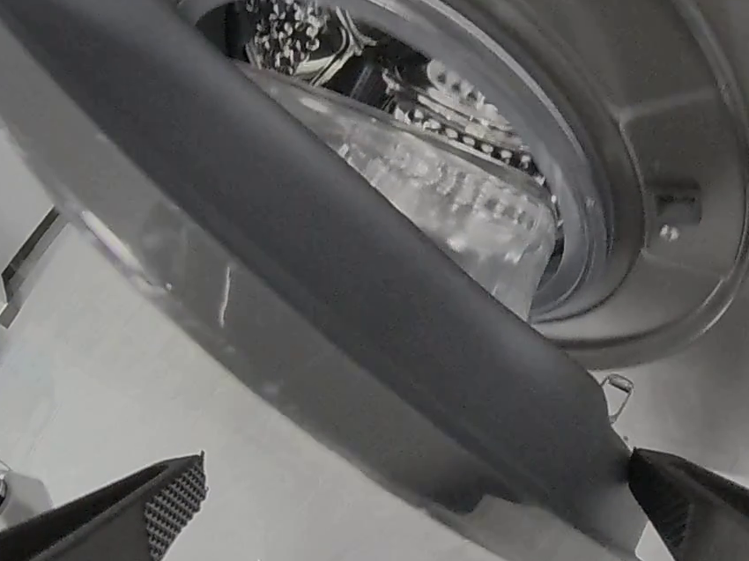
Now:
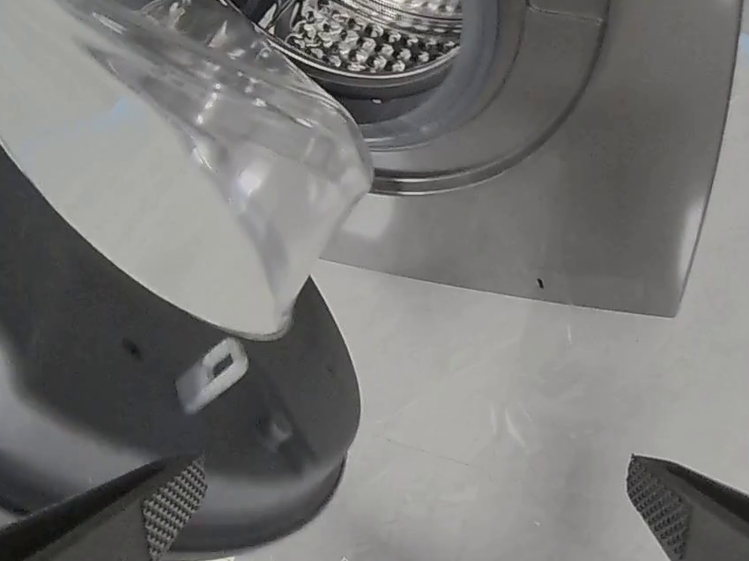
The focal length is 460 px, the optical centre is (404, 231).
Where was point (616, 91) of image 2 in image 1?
[731, 334]
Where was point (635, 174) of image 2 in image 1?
[739, 391]
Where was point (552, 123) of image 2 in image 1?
[655, 341]
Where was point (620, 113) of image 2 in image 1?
[732, 350]
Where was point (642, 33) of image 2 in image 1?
out of view
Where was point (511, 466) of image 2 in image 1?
out of view
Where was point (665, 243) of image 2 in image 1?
out of view
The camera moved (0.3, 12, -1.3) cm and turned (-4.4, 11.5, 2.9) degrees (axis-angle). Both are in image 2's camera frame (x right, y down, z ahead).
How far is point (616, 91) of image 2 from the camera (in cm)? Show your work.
In image 1: (731, 334)
Lens distortion: too large to triangulate
Estimated depth ≈ 26.7 cm
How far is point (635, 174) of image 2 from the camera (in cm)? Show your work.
In image 1: (739, 391)
Lens distortion: too large to triangulate
Estimated depth ≈ 32.1 cm
